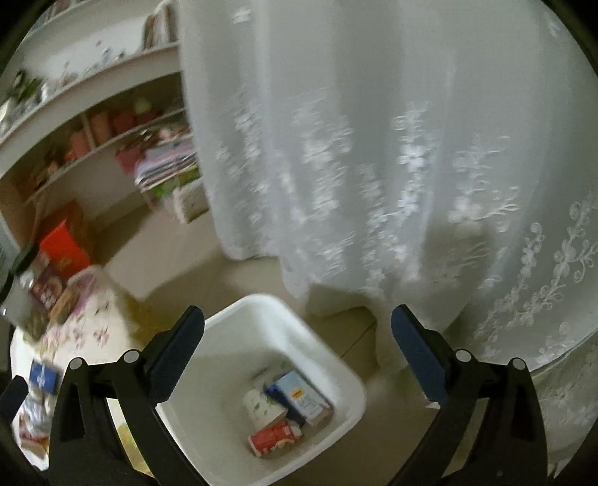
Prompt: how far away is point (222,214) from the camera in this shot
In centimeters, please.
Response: Roughly 57.4 centimeters.

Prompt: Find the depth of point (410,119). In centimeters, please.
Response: Depth: 23.7 centimeters.

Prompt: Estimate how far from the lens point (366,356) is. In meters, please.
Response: I'd estimate 0.474 meters.

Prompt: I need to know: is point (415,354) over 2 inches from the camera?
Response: yes

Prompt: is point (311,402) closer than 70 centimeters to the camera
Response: yes

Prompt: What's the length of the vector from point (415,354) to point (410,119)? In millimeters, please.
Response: Around 275 millimeters, point to point.

